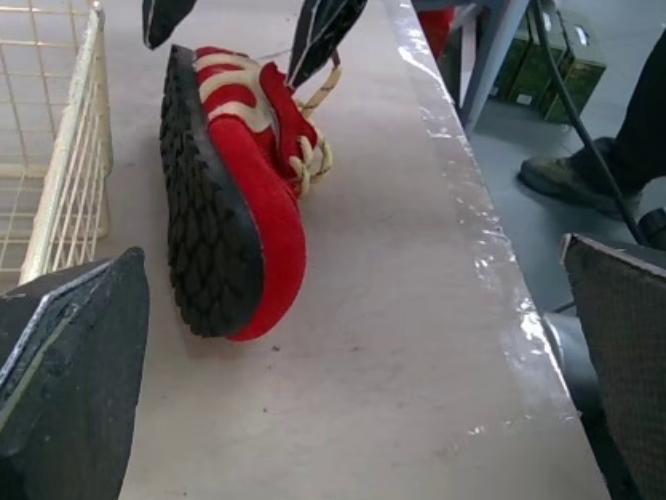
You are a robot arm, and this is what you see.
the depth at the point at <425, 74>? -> 15.7 inches
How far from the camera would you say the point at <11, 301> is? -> 2.7 inches
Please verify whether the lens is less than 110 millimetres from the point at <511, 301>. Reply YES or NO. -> NO
